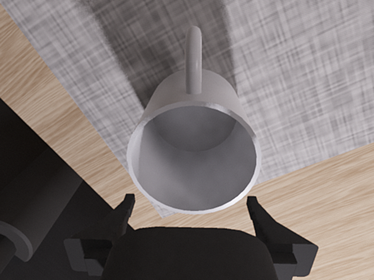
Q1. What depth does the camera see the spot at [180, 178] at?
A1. Approximately 21.1 cm.

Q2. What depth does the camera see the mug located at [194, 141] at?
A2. Approximately 24.8 cm.

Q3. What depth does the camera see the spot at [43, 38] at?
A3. Approximately 21.1 cm.

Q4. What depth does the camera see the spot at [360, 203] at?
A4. Approximately 28.4 cm.

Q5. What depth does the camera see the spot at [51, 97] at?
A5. Approximately 23.6 cm.

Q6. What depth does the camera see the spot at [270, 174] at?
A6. Approximately 26.8 cm.

